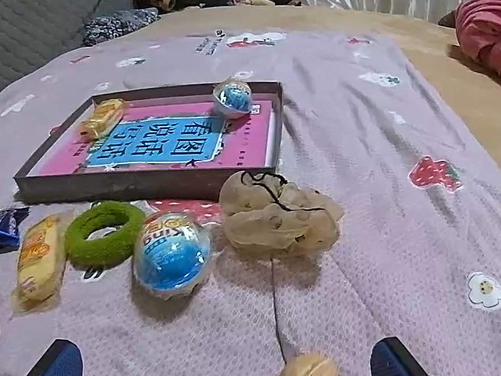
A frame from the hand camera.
The range from the camera to the wrapped toy egg at (173, 261) is 20.9cm.
Comparing the yellow wafer pack at (40, 261) with the yellow snack pack at (102, 117), the nearer to the camera is the yellow wafer pack.
Edge to edge, the wrapped toy egg at (173, 261) spans 5.0cm.
Between the blue-white ball at (233, 97) and the shallow dark box at (130, 187), the greater distance from the camera belongs to the blue-white ball.
